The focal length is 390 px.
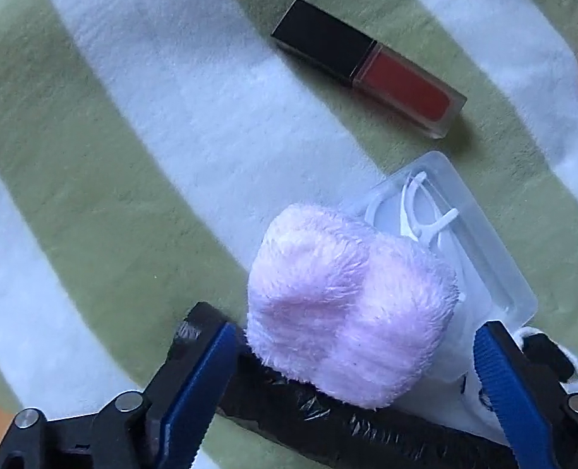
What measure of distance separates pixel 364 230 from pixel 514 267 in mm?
99

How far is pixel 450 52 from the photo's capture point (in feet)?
0.511

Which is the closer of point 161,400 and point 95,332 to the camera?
point 161,400

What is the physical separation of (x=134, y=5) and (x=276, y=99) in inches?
3.27

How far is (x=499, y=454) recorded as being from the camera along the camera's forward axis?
0.124 metres

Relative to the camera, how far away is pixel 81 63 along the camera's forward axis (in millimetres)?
148

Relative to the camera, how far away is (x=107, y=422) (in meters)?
0.071

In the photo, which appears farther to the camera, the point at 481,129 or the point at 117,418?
the point at 481,129

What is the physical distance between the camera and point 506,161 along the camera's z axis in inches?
6.18

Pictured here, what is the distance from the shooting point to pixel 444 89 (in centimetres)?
14.2

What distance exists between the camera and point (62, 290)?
0.511 feet

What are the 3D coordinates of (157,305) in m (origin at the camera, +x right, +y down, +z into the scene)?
(-0.056, 0.029, 0.155)

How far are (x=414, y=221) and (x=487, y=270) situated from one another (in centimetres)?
4.0

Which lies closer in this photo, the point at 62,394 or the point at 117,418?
the point at 117,418

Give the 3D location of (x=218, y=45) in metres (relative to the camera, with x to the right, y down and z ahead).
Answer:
(-0.034, -0.082, 0.155)

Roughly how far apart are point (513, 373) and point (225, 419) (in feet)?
0.389

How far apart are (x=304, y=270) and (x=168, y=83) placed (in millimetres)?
113

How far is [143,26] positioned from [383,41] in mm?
110

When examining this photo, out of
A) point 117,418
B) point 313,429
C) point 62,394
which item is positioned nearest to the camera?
point 117,418

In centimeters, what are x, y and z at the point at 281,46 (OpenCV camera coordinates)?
(-0.6, -8.1, 15.5)

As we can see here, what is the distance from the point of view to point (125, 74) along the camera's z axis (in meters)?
0.152

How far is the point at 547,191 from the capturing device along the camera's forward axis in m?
0.157

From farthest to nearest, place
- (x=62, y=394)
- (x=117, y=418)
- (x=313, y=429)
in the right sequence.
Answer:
(x=62, y=394) > (x=313, y=429) > (x=117, y=418)
